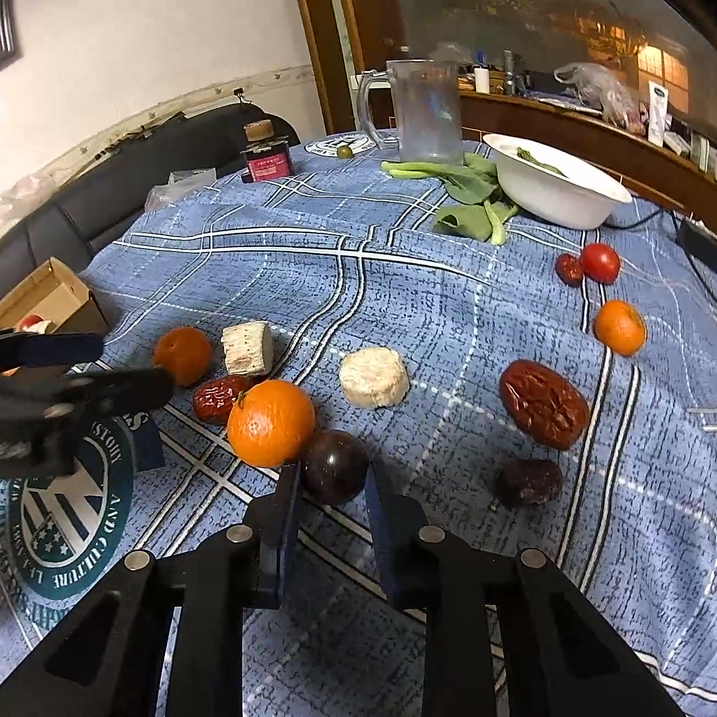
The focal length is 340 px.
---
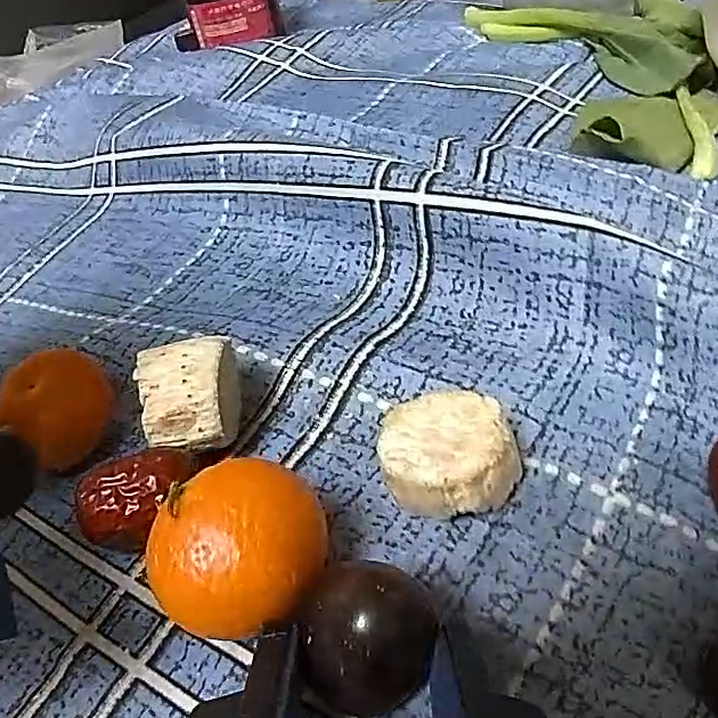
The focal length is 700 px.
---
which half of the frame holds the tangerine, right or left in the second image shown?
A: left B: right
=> A
